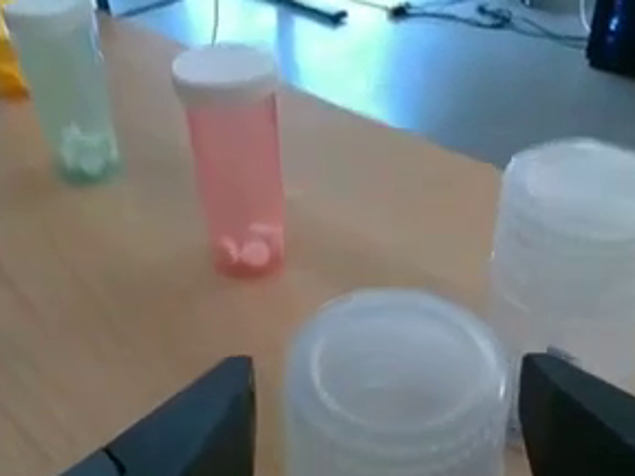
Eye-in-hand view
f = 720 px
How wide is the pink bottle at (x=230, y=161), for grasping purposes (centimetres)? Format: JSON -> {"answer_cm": 2.3}
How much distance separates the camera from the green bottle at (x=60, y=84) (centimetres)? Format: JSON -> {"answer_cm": 22.6}
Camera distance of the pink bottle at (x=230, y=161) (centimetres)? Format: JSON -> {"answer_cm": 18.5}
